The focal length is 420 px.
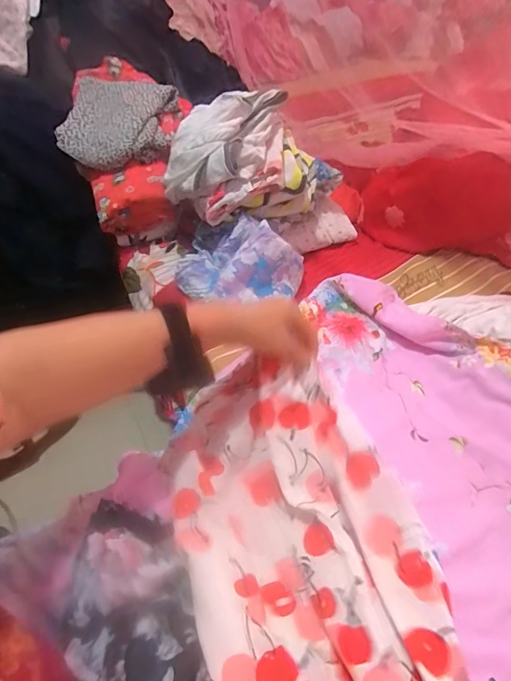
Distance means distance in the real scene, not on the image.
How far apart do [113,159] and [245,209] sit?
0.805 feet

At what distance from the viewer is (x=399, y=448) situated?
0.520 m

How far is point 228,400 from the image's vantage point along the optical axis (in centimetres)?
50.6

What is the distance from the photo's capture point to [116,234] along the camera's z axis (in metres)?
0.749

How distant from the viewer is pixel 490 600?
0.407m

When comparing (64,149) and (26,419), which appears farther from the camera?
(64,149)

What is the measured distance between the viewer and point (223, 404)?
505 mm

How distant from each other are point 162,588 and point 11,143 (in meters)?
0.718

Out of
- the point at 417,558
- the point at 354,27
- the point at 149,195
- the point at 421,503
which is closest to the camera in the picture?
the point at 417,558

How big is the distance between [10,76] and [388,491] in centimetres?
85.4

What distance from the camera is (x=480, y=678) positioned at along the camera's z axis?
37.0 cm

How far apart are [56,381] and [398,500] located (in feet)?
1.137

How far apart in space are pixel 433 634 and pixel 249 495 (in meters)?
0.206

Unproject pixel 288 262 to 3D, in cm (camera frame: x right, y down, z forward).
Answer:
(5.2, -12.1, 64.7)

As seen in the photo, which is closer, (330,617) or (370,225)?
(330,617)

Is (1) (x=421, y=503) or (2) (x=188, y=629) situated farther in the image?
(1) (x=421, y=503)

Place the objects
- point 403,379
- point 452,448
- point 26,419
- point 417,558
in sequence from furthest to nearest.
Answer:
point 403,379 → point 452,448 → point 417,558 → point 26,419

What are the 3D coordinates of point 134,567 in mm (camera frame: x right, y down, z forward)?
(-110, 206, 379)

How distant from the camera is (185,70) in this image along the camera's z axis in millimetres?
1046

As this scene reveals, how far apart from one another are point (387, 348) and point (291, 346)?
0.220m

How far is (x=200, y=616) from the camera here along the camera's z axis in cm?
36.2

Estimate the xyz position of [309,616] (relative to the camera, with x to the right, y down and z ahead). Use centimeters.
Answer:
(4.8, 24.8, 37.5)

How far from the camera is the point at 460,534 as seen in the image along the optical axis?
1.470 feet
